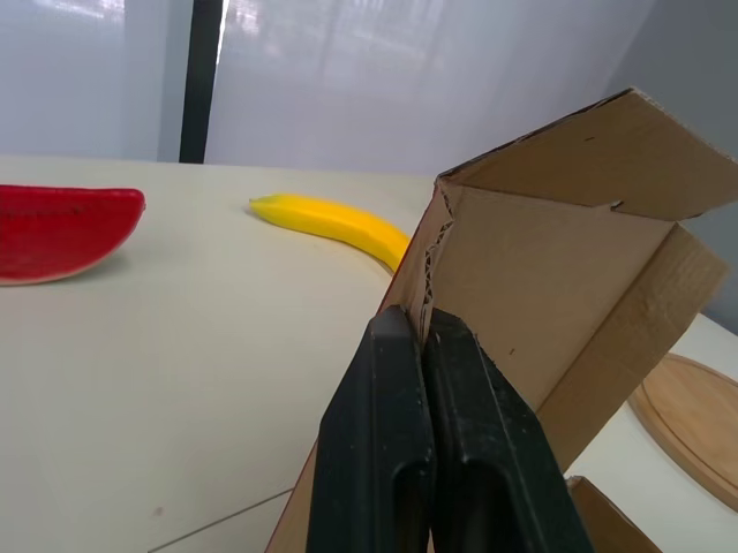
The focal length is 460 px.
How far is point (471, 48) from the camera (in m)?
0.811
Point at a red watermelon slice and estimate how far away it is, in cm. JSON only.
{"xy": [58, 230], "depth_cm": 28.1}
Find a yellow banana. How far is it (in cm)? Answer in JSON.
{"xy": [303, 213], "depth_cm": 45.4}
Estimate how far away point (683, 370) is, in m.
0.481
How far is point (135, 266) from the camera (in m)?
0.339
